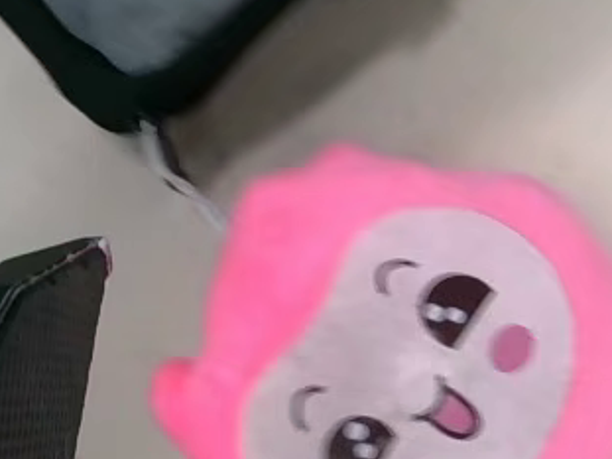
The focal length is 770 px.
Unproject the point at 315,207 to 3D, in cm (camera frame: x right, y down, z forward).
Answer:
(0.2, -0.4, 15.4)

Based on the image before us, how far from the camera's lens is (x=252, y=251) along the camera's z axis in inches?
6.12

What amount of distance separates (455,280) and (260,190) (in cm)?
4.4

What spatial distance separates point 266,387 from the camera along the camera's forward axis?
14.5 cm

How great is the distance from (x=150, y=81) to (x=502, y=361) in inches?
4.00

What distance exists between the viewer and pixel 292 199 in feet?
0.511

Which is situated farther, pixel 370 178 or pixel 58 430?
pixel 370 178

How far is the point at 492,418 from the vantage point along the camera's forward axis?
5.22 inches

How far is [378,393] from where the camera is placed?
138 mm

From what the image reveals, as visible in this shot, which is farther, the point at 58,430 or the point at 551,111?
the point at 551,111

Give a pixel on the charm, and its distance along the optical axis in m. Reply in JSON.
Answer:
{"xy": [433, 377], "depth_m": 0.136}

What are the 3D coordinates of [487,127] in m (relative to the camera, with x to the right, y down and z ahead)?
(0.043, -0.025, 0.185)

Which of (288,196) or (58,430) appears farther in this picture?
(288,196)

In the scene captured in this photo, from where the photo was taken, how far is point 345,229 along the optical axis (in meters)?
0.150

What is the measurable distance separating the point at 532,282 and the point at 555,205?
0.066 ft

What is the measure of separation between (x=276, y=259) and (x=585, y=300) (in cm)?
5.8

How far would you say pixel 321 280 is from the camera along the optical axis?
0.148 meters

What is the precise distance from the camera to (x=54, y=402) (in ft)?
0.272
